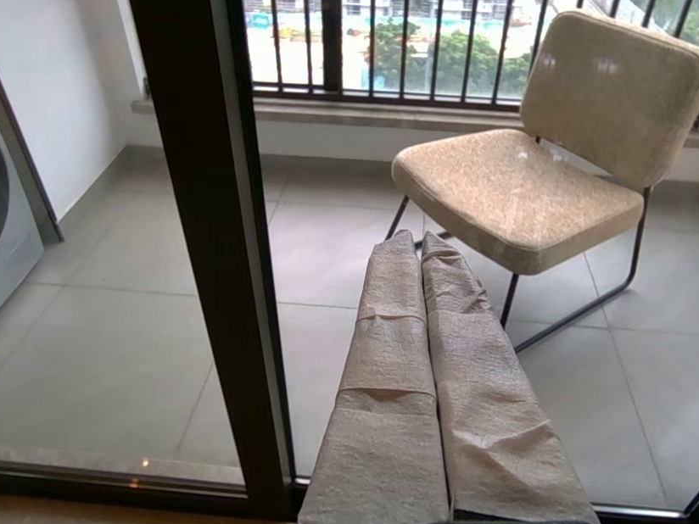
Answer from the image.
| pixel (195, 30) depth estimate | 23 in |
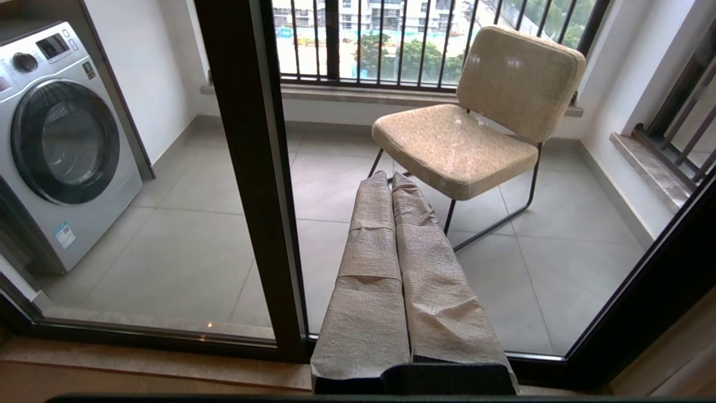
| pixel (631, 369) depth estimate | 36 in |
